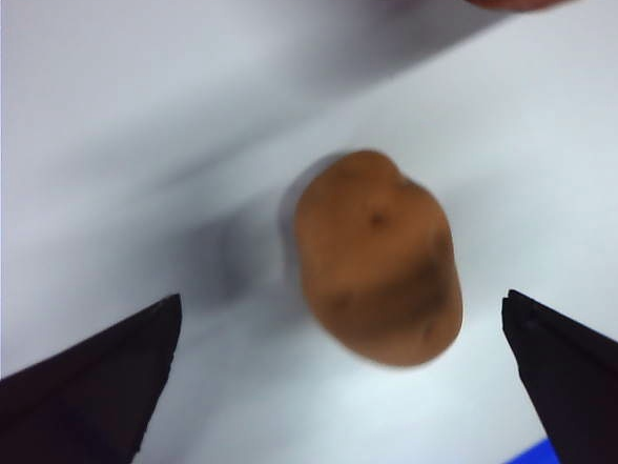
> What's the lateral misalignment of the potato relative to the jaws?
1.3 centimeters to the right
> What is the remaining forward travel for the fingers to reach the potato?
approximately 5.5 centimeters
